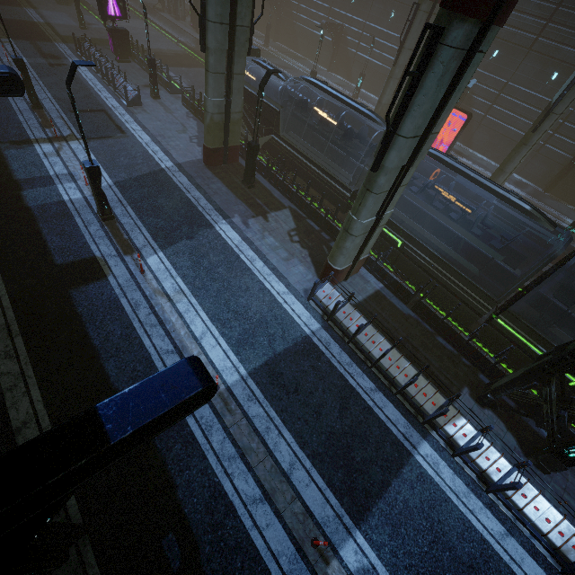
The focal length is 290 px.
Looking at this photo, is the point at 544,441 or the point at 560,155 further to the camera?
the point at 560,155

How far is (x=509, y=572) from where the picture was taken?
7.62 m

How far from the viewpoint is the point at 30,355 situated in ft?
27.8

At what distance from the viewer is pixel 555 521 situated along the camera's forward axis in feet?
26.6

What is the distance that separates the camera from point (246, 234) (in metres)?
14.0

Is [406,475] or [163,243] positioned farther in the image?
[163,243]

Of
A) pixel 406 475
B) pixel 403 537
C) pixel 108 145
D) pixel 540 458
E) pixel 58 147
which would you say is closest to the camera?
pixel 403 537

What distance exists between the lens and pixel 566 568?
7.80 m

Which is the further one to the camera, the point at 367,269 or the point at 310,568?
the point at 367,269

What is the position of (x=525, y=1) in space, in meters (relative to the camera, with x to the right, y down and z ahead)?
(19.71, -23.73, 23.84)

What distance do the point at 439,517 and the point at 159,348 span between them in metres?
9.69

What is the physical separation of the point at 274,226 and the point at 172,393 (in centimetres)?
1184

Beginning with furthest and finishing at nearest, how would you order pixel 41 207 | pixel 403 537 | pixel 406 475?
pixel 41 207
pixel 406 475
pixel 403 537

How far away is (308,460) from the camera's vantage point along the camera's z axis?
8281 millimetres

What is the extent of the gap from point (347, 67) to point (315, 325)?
40.5m

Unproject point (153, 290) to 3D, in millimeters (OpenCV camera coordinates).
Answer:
(-5037, 118, 10781)

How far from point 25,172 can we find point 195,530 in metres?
16.3

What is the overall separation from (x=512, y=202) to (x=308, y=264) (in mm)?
8257

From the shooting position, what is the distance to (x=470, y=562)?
7.57 meters

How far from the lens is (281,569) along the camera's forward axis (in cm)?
671

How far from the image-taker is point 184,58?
32625mm

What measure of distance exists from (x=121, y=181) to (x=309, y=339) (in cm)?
1227

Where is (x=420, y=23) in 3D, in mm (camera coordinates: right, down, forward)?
(9060, -18028, 19656)
